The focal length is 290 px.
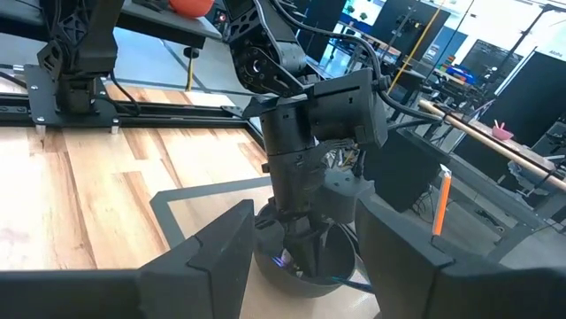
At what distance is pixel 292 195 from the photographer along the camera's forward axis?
314 millimetres

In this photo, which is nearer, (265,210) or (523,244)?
(265,210)

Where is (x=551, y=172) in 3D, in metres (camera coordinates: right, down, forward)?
(1.813, 0.075, 1.899)

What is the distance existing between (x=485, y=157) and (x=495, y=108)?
63.2 cm

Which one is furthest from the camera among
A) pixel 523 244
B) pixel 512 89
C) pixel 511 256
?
pixel 512 89

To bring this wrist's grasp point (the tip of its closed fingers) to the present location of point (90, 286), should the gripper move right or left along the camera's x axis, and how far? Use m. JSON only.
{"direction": "left", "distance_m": 0.033}

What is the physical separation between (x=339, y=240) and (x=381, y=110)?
21.4cm

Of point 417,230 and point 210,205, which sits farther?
point 210,205

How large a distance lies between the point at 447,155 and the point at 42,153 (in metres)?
2.598

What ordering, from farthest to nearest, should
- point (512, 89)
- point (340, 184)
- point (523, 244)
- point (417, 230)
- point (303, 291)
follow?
point (512, 89) → point (523, 244) → point (303, 291) → point (340, 184) → point (417, 230)

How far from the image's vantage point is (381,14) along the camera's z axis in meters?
2.724

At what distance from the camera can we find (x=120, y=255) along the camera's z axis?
13.67 inches

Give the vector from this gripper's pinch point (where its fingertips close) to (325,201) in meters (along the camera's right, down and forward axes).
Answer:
(0.038, 0.024, 0.193)

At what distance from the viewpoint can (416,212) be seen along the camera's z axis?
99.86 inches

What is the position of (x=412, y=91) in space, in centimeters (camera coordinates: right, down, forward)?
(126.3, -66.0, 272.2)

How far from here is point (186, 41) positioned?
852 mm

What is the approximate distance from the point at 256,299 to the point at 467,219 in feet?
9.438

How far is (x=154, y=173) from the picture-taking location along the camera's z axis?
485 millimetres

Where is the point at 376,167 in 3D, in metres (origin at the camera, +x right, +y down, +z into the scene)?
(0.847, 0.060, 2.525)

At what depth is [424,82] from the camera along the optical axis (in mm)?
2730

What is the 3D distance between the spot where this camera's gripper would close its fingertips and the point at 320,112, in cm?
20.1

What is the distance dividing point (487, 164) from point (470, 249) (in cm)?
193.1

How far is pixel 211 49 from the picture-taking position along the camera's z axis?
4219 mm

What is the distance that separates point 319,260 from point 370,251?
0.926 ft

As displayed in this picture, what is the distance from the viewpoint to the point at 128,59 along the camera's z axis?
2.766 metres

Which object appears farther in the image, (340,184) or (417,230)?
(340,184)

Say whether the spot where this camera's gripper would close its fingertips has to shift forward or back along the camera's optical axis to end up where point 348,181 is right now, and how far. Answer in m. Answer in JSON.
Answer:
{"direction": "forward", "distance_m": 0.199}
